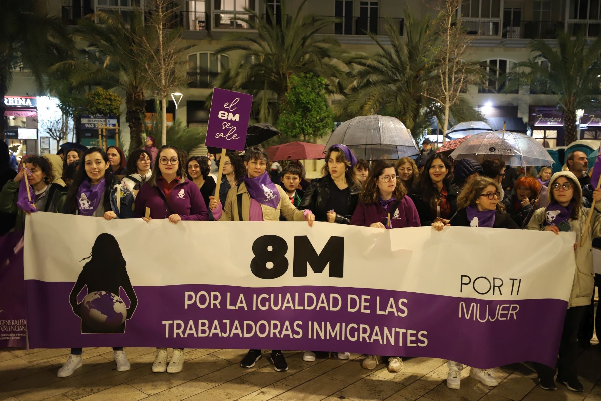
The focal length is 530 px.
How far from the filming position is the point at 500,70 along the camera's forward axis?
91.6 feet

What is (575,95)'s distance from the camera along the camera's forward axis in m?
25.2

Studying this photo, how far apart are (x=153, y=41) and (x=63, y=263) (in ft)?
56.4

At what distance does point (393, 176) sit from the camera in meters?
4.39

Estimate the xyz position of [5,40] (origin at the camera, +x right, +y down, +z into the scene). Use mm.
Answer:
(-11190, -6068, 20031)

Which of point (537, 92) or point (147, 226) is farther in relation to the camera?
point (537, 92)

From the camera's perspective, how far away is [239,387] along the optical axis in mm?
4109

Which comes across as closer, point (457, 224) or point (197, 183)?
point (457, 224)

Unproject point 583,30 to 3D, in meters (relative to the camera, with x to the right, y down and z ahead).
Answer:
(13.40, -8.06, 25.00)

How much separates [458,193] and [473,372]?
1.78m

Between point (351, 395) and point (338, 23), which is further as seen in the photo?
point (338, 23)

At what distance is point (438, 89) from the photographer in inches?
810

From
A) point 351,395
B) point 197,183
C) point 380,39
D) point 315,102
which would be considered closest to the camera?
point 351,395

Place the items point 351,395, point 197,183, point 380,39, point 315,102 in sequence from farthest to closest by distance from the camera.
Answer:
point 380,39
point 315,102
point 197,183
point 351,395

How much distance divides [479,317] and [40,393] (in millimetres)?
3356

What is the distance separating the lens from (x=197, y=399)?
12.8ft

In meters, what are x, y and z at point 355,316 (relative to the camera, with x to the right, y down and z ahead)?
(0.43, 0.90, 4.11)

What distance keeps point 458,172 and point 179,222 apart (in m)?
3.12

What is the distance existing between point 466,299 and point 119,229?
2.74 meters

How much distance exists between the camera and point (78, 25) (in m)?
22.0

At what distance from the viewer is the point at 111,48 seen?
2061cm

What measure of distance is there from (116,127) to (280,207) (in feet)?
75.1

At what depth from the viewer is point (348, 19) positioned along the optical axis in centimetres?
3309
